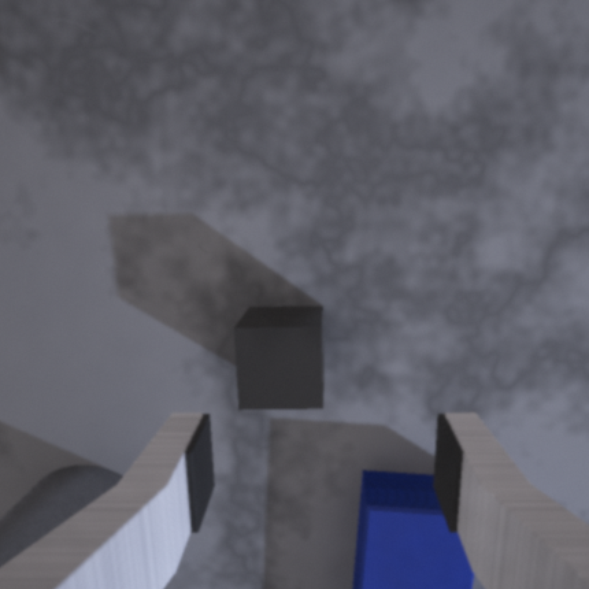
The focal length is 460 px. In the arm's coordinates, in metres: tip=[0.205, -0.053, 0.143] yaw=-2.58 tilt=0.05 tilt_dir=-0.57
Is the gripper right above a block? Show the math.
Block: at (280, 358)
Going straight down, the gripper lands at: (327, 338)
Error right in the picture ≈ -0.019 m
Error up in the picture ≈ 0.002 m
Picture right, in the arm's axes = (cos(yaw), sin(yaw)) = (cos(-2.58), sin(-2.58)) = (-0.846, -0.533)
Picture up, in the arm's axes = (-sin(yaw), cos(yaw)) = (0.533, -0.846)
Move = error right × picture right + error up × picture up = -0.019 × (-0.846, -0.533) + 0.002 × (0.533, -0.846) = (0.017, 0.008) m
Target = tip + move = (0.205, -0.053) + (0.017, 0.008) = (0.222, -0.045) m
Length of the move = √(0.017² + 0.008²) = 0.019 m
Lined up (within 0.02 m)? 0.019 < 0.02, so yes
